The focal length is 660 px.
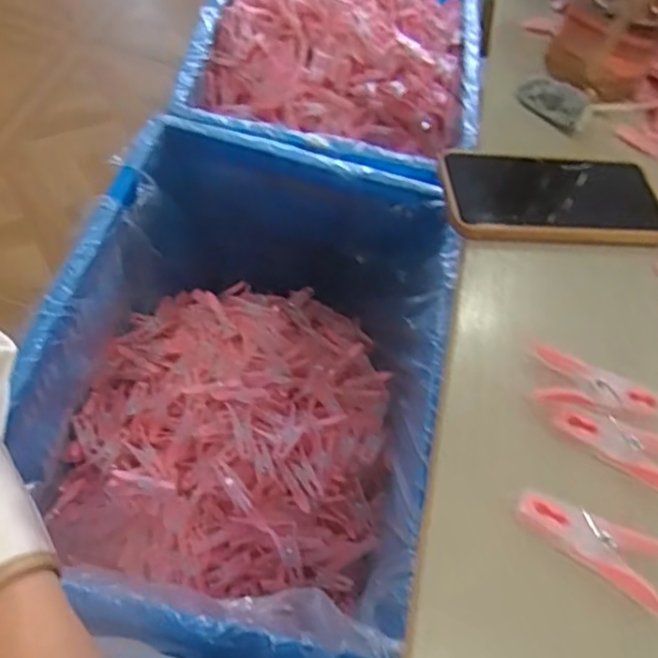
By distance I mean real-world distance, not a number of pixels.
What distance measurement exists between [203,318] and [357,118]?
0.399 metres

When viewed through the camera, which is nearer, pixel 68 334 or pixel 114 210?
pixel 68 334

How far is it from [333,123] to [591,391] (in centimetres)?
77.3

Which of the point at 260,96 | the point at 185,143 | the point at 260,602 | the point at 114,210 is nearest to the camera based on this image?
the point at 260,602

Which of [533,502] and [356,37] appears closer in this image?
[533,502]

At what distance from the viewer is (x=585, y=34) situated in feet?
1.734

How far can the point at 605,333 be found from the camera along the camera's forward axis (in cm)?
40.5

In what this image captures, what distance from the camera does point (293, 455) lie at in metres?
0.839

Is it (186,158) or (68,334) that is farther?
(186,158)

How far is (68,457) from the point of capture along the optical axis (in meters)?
0.852

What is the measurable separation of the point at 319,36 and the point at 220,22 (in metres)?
0.173

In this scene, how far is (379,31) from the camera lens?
111.1cm

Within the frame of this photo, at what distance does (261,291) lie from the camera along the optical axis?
112.6 centimetres

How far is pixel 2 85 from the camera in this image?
1466 millimetres

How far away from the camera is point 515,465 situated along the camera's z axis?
1.130 ft

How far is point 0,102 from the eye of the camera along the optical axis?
1.453m

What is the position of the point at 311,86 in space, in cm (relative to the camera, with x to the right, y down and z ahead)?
(-2.7, -38.1, 105.6)

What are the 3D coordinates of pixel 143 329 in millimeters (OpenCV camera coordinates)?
(-278, 1, 988)

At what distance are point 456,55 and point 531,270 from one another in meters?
0.889

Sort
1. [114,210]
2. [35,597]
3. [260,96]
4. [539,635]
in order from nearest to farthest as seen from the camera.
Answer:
[35,597]
[539,635]
[114,210]
[260,96]

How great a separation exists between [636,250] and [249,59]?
827 millimetres

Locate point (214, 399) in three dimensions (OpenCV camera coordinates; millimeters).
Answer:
(-153, 95, 875)

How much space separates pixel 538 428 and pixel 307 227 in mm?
721
